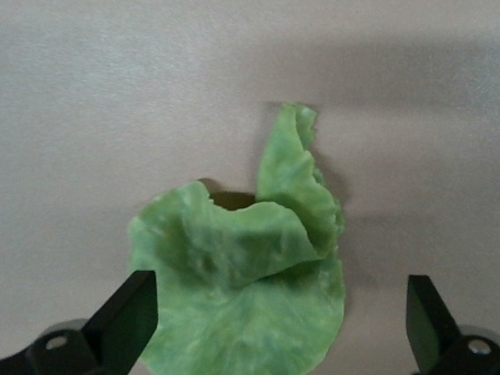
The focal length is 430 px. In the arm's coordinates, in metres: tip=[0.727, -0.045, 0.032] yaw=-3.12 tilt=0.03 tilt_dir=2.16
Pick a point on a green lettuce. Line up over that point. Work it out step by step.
Green lettuce: at (247, 294)
Where the gripper would land: (284, 273)
Error right in the picture ≈ -0.019 m
Error up in the picture ≈ -0.015 m
Picture right, in the arm's axes = (cos(yaw), sin(yaw)) = (cos(-3.12), sin(-3.12)) = (-1.000, -0.022)
Picture up, in the arm's axes = (-sin(yaw), cos(yaw)) = (0.022, -1.000)
Move = error right · picture right + error up · picture up = -0.019 · (-1.000, -0.022) + (-0.015) · (0.022, -1.000) = (0.019, 0.015) m
New position = tip + move = (0.727, -0.045) + (0.019, 0.015) = (0.746, -0.030) m
Length of the move = √(0.019² + 0.015²) = 0.024 m
Already lined up (within 0.02 m)? 0.024 ≥ 0.02, so no
